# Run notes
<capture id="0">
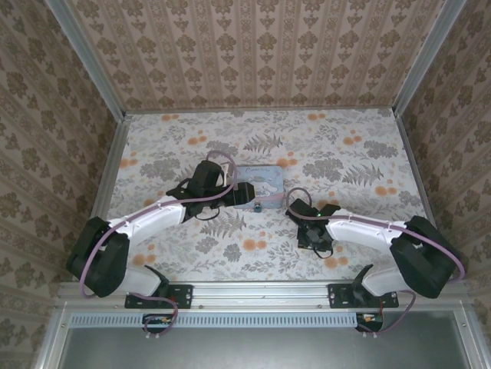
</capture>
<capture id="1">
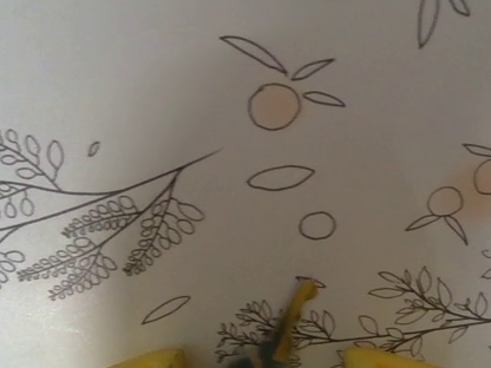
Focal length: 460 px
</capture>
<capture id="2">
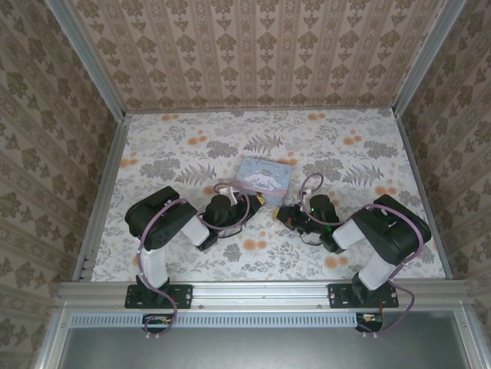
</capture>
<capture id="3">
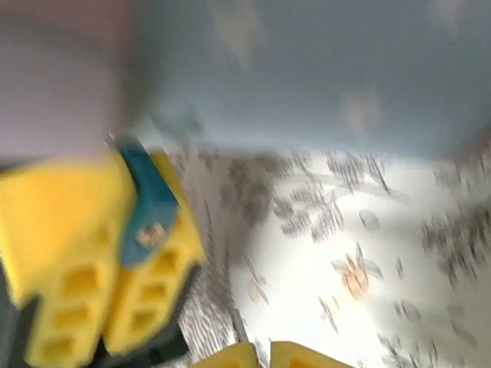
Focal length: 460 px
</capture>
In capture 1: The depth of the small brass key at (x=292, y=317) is 3.5 inches.
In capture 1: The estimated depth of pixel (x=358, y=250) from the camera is 3.3 inches.
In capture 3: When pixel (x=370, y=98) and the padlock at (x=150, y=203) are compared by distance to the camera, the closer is pixel (x=370, y=98).
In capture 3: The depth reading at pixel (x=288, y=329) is 6.0 inches.
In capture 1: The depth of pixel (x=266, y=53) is 2.9 inches.
